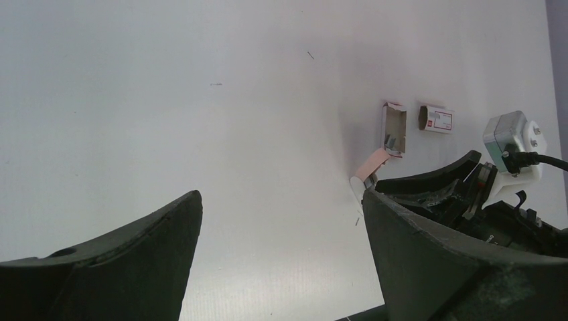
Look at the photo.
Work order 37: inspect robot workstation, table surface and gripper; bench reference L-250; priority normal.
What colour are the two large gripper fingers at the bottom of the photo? Dark grey or black
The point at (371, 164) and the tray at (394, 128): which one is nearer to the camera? The point at (371, 164) is nearer the lens.
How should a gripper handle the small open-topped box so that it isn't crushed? Grip its sides gently
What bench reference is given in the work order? The bench reference is L-250.
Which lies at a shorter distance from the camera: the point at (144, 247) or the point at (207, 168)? The point at (144, 247) is the nearer one.
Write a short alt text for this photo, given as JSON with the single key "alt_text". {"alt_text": "A pale tabletop with a few small items near a black and white robotic device, seen between two dark gripper fingers"}
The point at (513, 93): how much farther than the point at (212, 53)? It's 25.5 centimetres deeper.
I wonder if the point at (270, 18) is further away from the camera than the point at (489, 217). yes
